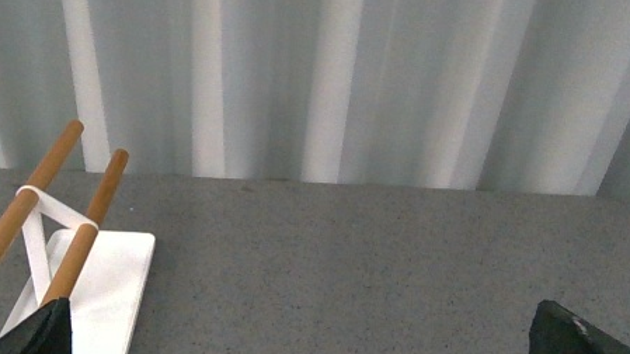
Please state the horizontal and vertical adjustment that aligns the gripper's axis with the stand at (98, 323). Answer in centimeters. left 13.2 centimeters; down 25.3 centimeters
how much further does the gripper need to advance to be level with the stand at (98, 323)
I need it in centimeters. 28.1 centimeters
